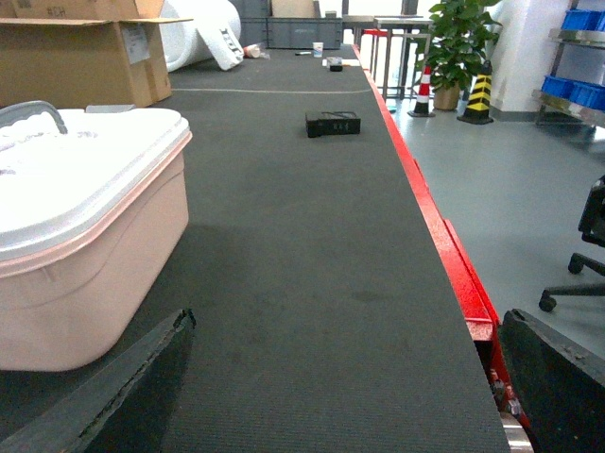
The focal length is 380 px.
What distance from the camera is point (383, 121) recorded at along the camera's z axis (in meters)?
1.075

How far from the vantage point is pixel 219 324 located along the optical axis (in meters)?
0.391

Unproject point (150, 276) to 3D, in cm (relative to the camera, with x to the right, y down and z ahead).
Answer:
(-17.3, 4.6, 41.5)

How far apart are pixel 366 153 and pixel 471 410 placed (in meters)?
0.630

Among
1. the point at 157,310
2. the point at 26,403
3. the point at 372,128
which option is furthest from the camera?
the point at 372,128

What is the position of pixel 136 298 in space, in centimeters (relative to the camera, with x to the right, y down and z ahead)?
(-17.4, 6.5, 38.2)

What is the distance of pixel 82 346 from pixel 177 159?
0.764ft

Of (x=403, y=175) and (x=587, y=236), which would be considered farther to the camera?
(x=587, y=236)

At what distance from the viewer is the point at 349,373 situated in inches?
13.40

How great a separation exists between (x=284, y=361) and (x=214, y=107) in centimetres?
105.6

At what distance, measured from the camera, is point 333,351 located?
36.1 centimetres

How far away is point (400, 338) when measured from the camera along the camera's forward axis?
1.228ft

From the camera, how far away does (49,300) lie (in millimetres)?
273

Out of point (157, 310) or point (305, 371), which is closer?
point (305, 371)

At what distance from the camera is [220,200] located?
2.096ft

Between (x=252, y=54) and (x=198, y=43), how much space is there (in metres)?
0.551

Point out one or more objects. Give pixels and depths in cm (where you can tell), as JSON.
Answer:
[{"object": "long dark-grey felt-covered workbench", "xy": [312, 236], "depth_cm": 54.0}, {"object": "yellow-black striped bollard", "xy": [477, 93]}]

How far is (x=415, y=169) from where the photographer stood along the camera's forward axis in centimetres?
77.0
